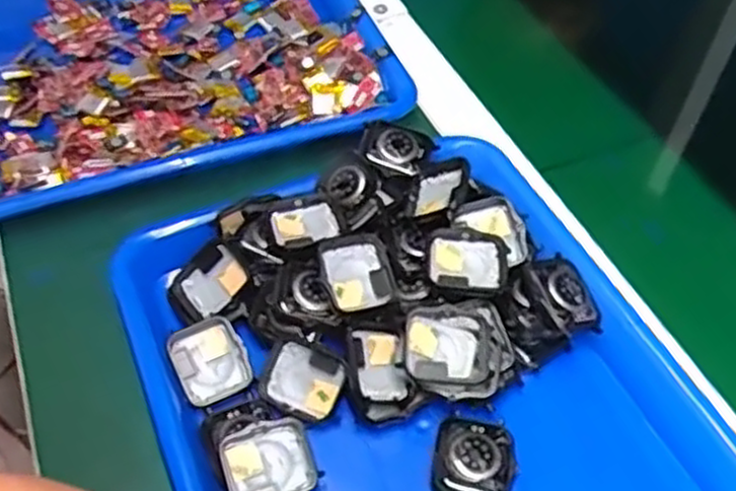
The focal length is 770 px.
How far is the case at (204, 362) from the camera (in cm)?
41.7
